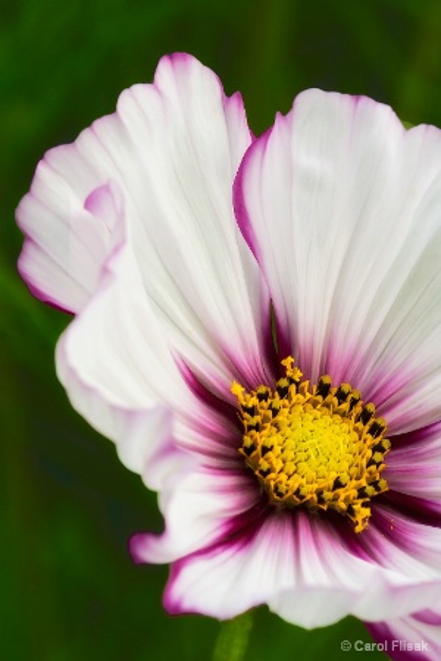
**With the gripper opened to 30 mm, will the flower disc florets at (313, 444) fit between the fingers?**
yes

**dist the flower disc florets at (313, 444) to the white petal at (162, 219)? Use millimeters.**
about 23 mm

**camera to the white petal at (162, 219) distance pls
Use millimeters.**
about 176 mm

